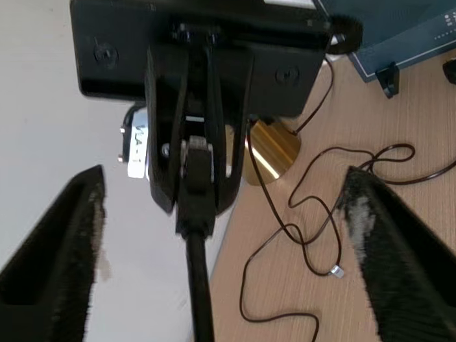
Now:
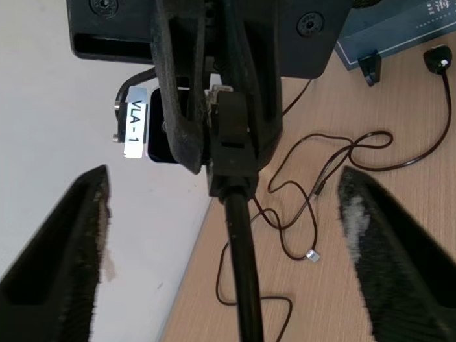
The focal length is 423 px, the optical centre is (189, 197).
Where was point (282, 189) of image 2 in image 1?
[303, 204]
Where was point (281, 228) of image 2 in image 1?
[304, 243]
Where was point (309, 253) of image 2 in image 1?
[333, 269]
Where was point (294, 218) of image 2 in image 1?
[317, 233]
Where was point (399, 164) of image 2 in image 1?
[422, 177]
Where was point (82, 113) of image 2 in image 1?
[103, 134]
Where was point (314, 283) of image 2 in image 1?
[341, 300]
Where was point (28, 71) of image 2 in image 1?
[51, 95]
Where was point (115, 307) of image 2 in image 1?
[140, 325]
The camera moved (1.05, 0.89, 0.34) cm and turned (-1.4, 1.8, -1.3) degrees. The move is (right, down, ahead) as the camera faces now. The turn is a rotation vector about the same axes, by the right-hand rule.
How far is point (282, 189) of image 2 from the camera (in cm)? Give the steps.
Match in image 1: (303, 204)
Lens distortion: small
Corrected for the turn = (303, 204) rotated by (1.4, -1.8, 1.3) degrees = (289, 196)
Disparity in x = 289 - 282 = 7 px, too small to triangulate
Estimated depth: about 59.1 cm
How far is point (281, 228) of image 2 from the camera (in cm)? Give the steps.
Match in image 1: (304, 243)
Lens distortion: small
Corrected for the turn = (304, 243) rotated by (1.4, -1.8, 1.3) degrees = (289, 235)
Disparity in x = 289 - 281 = 8 px, too small to triangulate
Estimated depth: about 54.4 cm
